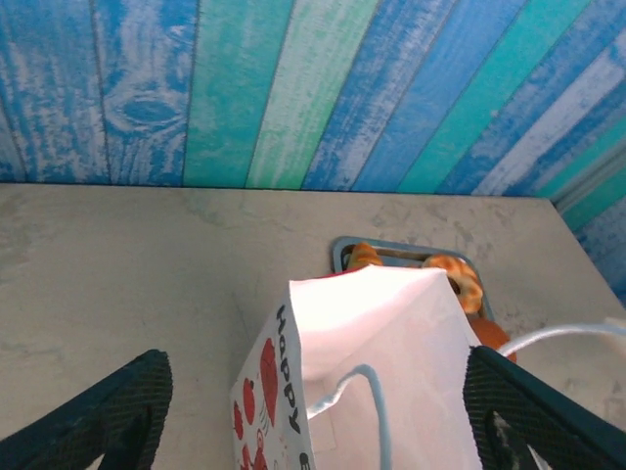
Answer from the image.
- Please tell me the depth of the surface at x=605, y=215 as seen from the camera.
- 81.8 cm.
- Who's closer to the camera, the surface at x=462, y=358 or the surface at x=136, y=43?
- The surface at x=462, y=358.
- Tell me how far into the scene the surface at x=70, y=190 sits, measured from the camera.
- 48.6 cm.
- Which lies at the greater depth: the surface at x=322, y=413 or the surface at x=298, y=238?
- The surface at x=298, y=238.
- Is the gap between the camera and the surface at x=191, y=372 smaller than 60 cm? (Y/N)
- Y.
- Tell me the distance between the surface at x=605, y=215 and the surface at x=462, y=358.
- 80.1 cm.
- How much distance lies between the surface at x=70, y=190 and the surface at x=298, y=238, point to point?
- 30.7 cm.
